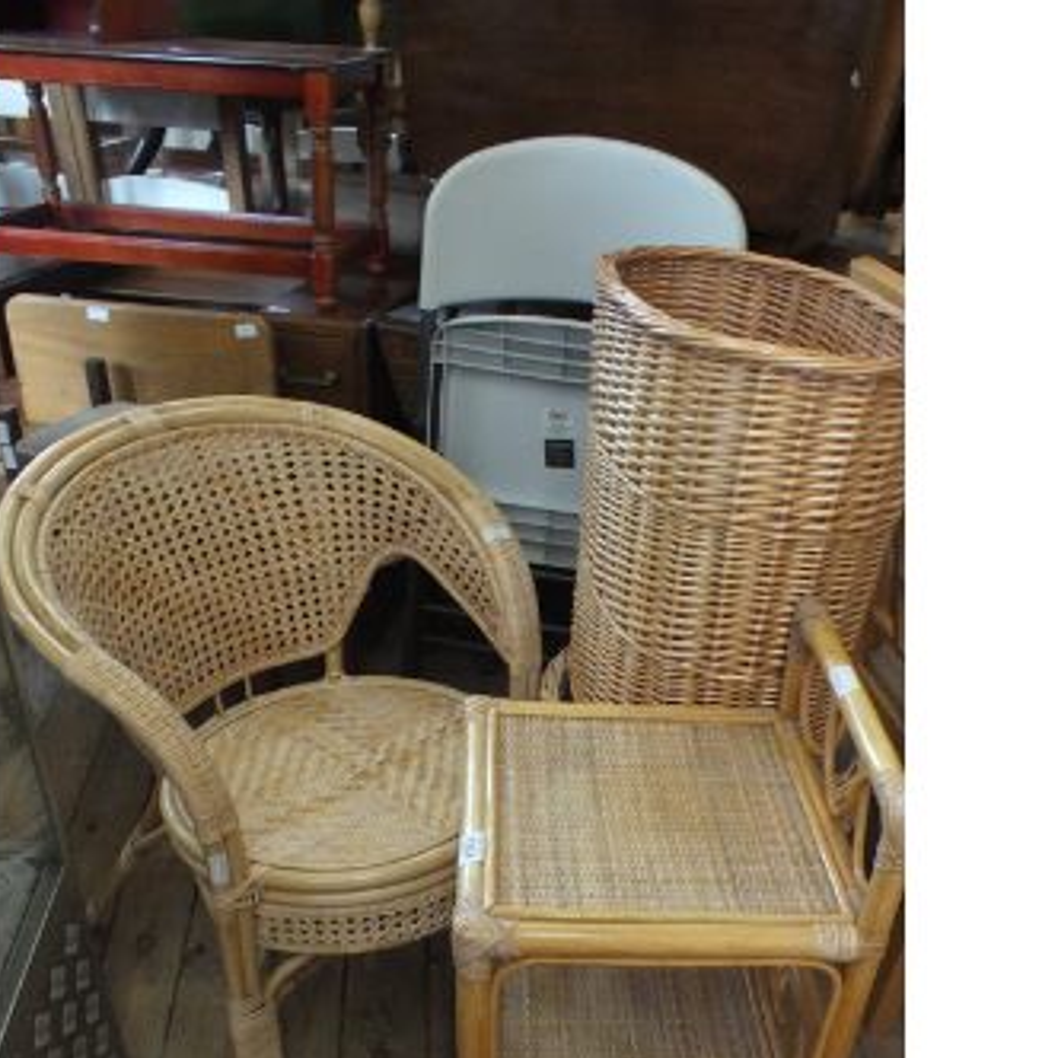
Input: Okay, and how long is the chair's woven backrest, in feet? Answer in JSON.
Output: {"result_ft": 2.0}
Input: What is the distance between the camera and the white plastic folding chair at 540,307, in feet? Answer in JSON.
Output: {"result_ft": 6.1}
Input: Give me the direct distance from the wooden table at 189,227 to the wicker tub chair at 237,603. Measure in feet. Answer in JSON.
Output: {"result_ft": 2.4}
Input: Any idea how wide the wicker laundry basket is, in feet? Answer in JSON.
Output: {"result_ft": 1.1}
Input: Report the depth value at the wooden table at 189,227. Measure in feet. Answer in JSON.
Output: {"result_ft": 6.8}
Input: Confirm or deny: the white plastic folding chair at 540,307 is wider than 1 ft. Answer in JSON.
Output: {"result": true}
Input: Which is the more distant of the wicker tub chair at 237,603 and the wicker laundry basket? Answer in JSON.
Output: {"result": "wicker tub chair"}
